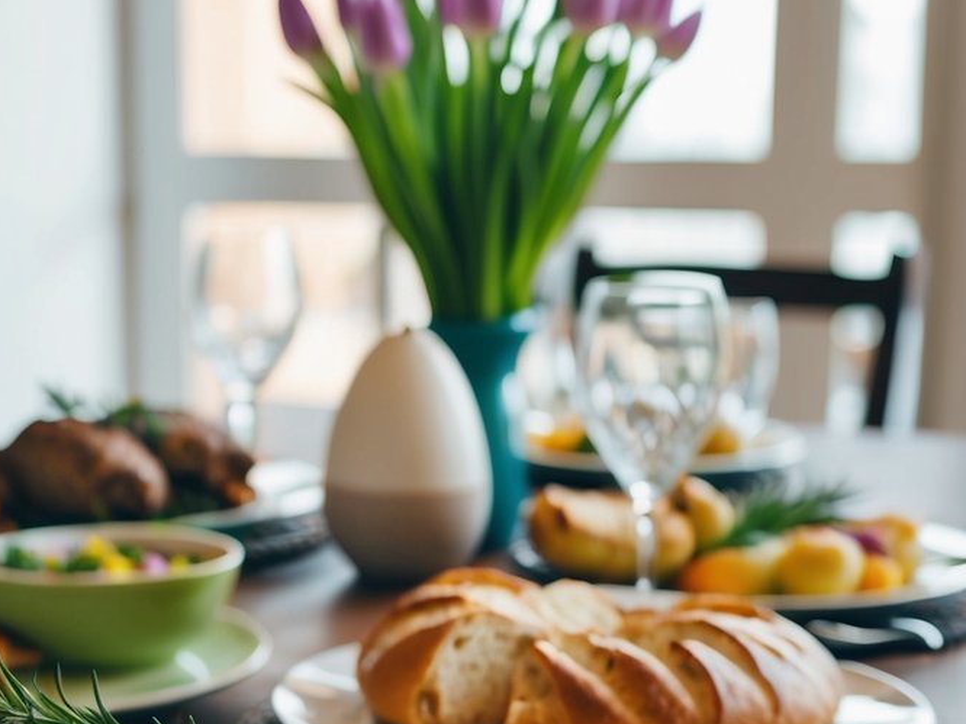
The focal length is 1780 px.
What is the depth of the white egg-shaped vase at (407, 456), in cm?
148.2
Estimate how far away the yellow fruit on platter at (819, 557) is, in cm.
135.5
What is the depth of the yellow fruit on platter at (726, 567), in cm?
138.4
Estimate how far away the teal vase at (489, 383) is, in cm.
162.3
